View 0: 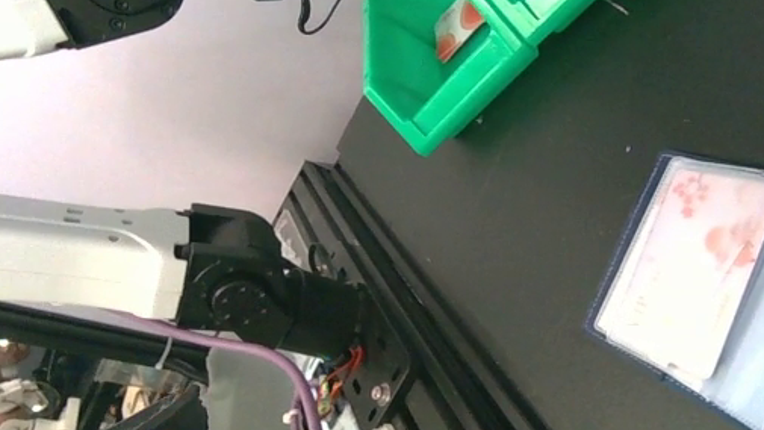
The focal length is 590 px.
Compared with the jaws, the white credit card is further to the right in the image.
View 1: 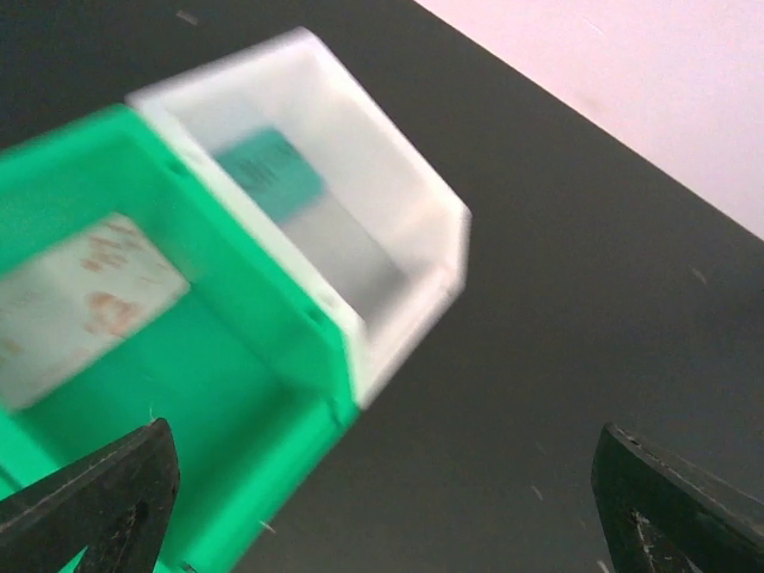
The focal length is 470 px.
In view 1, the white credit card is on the left.
